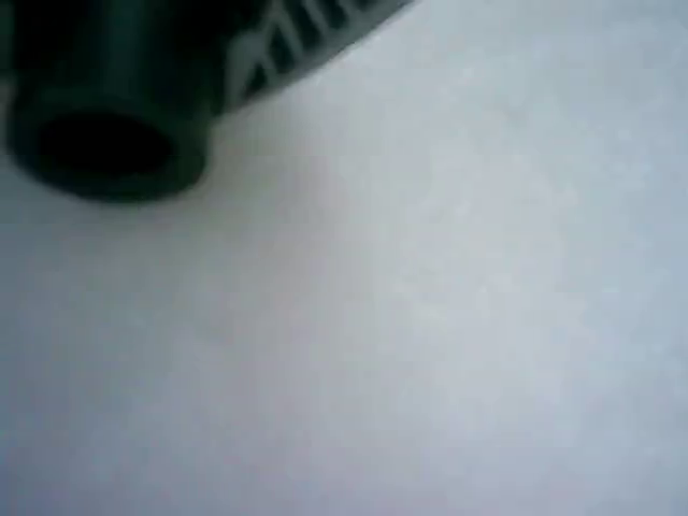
The distance between the lens and the spot at (247,81) is 3 inches.
The spot at (52,198) lies at roughly 5 inches from the camera.
The straight-line distance between the spot at (52,198) and the spot at (247,81) is 3 inches.
